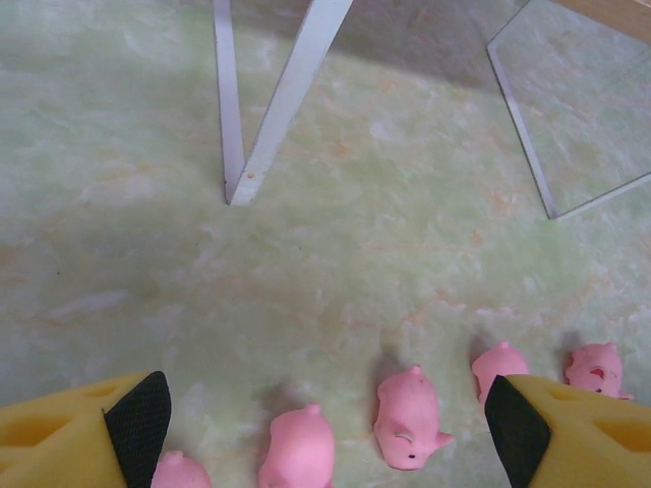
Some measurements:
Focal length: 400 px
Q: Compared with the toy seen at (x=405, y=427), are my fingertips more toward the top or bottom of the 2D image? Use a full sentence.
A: The fingertips are closer to the top edge than the toy seen at (x=405, y=427).
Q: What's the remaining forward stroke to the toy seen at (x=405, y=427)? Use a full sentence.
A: The toy seen at (x=405, y=427) lies ahead of the gripper tips, along the gripper axis, by 5.5 centimetres.
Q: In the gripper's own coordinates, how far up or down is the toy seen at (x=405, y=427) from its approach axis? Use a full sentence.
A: The TCP, moving up or down in the gripper's frame to center on the toy seen at (x=405, y=427), needs to go 9.7 centimetres down.
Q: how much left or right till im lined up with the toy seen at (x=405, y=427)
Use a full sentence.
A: Measured sideways from the fingers, the position of the toy seen at (x=405, y=427) is 3.6 centimetres right.
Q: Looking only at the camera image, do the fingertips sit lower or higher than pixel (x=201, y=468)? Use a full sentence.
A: In the camera image, the fingertips appear higher than pixel (x=201, y=468).
